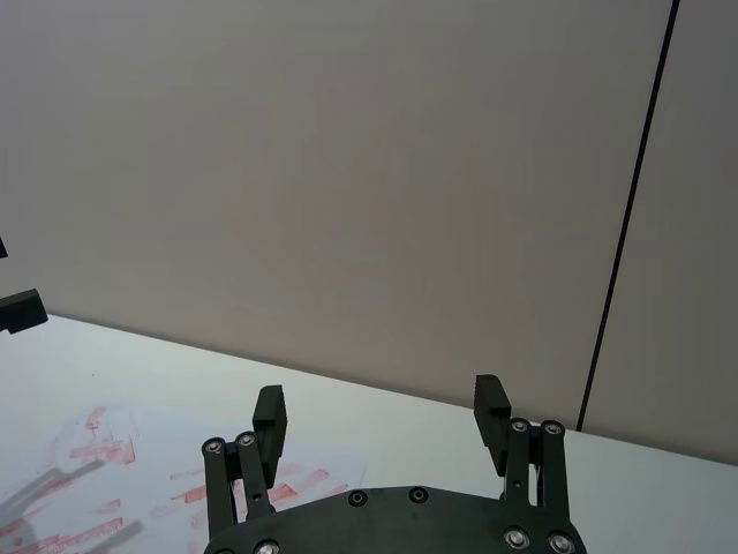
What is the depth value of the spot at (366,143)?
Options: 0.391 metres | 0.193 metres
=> 0.391 metres
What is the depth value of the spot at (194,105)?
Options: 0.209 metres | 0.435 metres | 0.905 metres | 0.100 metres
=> 0.435 metres
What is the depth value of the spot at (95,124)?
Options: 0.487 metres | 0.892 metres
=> 0.487 metres
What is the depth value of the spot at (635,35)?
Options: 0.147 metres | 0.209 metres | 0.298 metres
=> 0.298 metres
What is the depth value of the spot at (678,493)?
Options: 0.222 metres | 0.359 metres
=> 0.359 metres
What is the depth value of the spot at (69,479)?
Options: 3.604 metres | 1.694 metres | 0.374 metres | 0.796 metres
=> 0.374 metres
